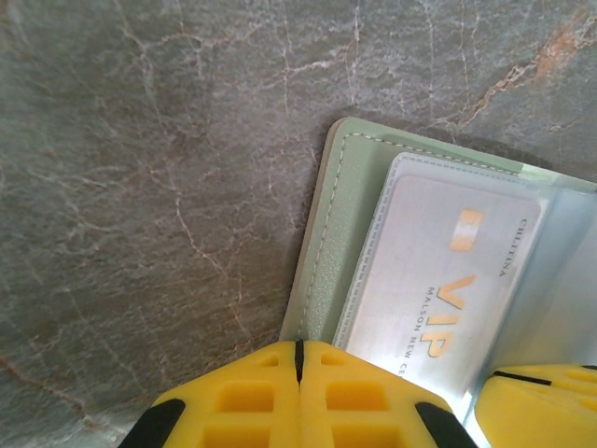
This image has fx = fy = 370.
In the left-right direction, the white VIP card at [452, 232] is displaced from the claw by 41 mm to the right.
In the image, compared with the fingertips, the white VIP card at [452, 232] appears higher.
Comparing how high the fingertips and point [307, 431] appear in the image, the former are higher.
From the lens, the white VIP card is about 97 mm away.
